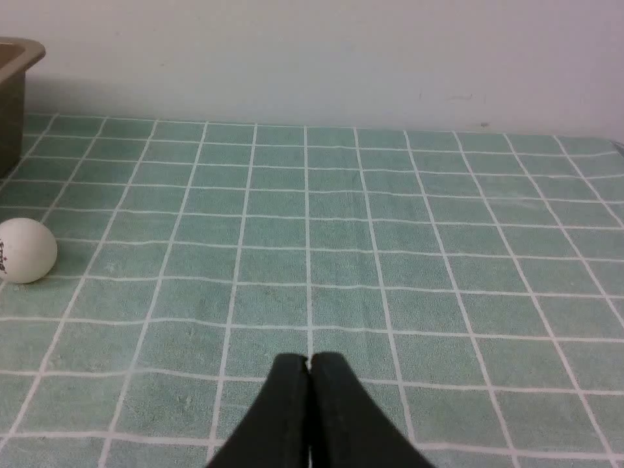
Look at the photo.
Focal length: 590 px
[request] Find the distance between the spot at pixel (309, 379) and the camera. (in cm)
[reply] 10.1 centimetres
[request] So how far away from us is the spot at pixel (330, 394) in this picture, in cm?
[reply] 9.5 centimetres
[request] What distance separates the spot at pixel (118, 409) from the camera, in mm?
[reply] 293 millimetres
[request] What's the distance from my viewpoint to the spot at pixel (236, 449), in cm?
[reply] 8.0 centimetres
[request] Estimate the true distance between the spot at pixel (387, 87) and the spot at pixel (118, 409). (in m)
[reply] 0.404 metres
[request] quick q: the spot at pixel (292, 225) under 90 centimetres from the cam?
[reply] yep
